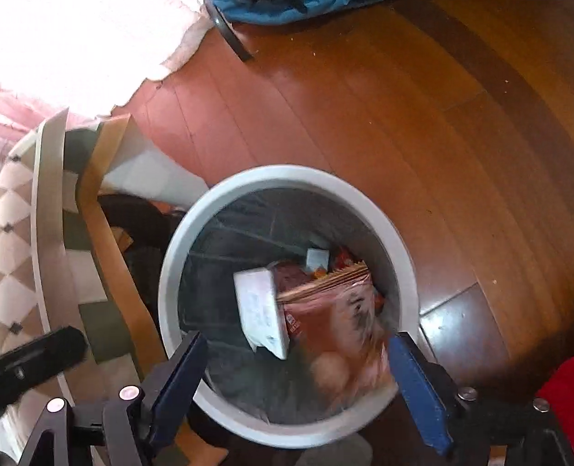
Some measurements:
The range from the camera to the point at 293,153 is 0.533 m.
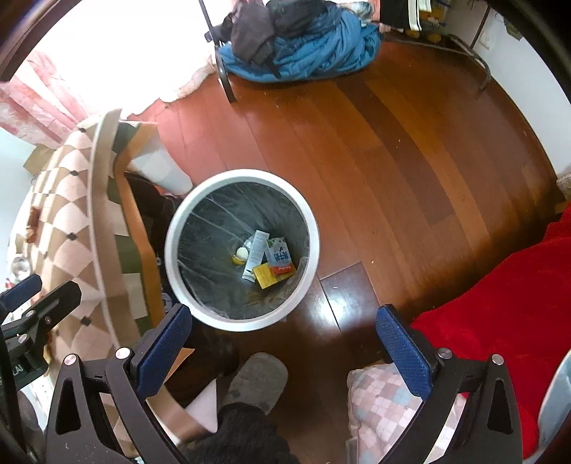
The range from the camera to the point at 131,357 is 0.062 m.
